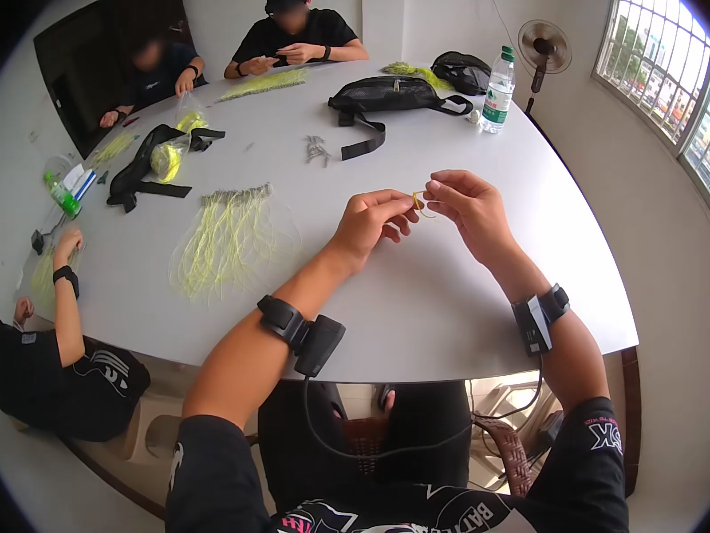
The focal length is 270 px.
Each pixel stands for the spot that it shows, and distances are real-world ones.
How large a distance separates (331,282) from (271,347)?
107 millimetres

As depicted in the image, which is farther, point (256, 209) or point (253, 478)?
point (256, 209)

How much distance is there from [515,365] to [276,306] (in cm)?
31.2

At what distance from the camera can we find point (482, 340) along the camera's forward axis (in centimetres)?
32.7

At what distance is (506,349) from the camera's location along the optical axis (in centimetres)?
31.3

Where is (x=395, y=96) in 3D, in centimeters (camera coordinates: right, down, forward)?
(9.6, -42.2, 57.8)

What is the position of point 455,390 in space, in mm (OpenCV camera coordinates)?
(203, 252, 486)

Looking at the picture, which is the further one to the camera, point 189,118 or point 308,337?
point 189,118

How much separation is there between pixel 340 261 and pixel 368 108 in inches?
17.91

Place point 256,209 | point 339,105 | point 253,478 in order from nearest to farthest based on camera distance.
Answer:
point 253,478
point 256,209
point 339,105

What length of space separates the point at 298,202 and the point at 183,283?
0.240 meters

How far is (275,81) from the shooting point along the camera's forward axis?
80.9 centimetres

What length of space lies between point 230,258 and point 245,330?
0.563 feet

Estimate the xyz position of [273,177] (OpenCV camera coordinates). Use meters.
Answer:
(-0.157, -0.172, 0.491)

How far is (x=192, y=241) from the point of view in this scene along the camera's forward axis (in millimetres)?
425

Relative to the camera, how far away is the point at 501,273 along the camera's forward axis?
0.315m

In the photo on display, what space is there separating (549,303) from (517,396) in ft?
3.183

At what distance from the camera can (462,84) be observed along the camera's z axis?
671mm

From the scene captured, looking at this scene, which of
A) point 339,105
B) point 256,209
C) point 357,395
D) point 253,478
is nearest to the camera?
point 253,478

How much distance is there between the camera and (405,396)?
1.717 ft

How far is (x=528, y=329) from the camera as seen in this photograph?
251 millimetres

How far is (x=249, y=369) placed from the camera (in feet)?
0.837
